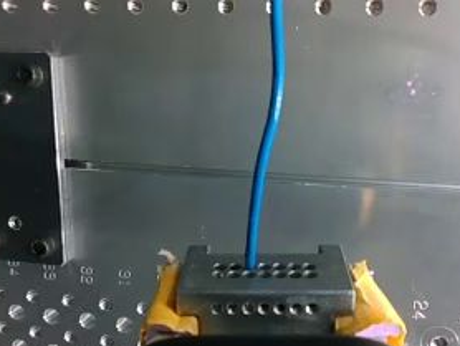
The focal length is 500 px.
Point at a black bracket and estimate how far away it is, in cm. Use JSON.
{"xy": [10, 139], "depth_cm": 23.5}
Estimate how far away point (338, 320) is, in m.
0.116
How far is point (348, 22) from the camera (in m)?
0.199
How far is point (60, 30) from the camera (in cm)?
22.2
